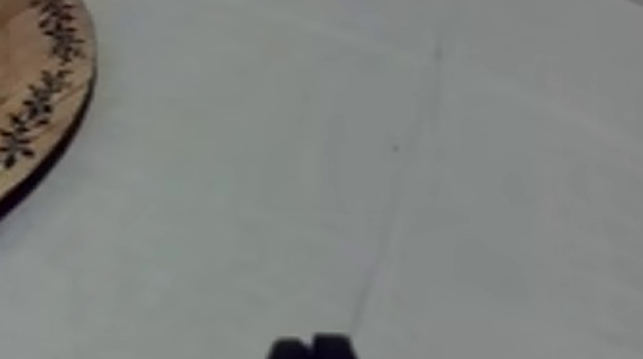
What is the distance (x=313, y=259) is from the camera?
336 millimetres

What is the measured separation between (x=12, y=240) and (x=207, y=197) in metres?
0.09

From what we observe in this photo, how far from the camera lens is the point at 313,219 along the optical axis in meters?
0.35

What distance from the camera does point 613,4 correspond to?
57.9 cm

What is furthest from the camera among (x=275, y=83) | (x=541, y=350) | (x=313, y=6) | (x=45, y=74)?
(x=313, y=6)

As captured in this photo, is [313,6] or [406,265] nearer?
[406,265]

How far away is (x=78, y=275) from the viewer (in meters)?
0.30

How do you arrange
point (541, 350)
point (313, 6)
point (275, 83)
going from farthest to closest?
point (313, 6)
point (275, 83)
point (541, 350)

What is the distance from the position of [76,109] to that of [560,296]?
253 millimetres

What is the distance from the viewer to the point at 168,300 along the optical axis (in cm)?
30.4

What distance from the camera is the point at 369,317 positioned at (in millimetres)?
321

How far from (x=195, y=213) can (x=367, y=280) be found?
3.29 inches

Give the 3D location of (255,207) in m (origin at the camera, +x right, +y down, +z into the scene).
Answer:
(-0.030, 0.013, 0.349)

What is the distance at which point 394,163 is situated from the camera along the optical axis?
0.39 meters

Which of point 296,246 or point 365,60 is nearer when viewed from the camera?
point 296,246

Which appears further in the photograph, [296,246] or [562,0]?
[562,0]

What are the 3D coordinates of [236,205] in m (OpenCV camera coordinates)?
(-0.039, 0.012, 0.348)

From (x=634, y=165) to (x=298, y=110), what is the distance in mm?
210

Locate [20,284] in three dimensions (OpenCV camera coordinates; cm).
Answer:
(-12.5, 4.3, 29.2)

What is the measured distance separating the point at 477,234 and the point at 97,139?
0.637 ft

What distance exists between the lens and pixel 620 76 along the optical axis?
502 millimetres

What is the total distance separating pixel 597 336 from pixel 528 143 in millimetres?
131

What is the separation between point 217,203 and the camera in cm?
34.6
